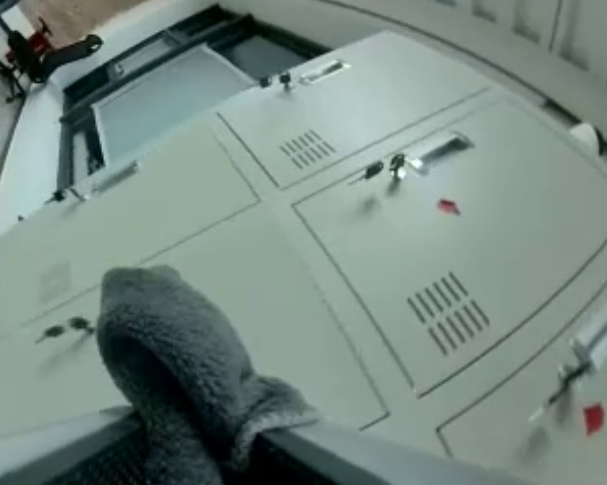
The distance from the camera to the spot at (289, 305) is 13 inches.
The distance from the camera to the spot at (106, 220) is 17 inches.
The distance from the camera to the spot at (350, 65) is 24 inches.
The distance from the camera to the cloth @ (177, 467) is 3 inches.
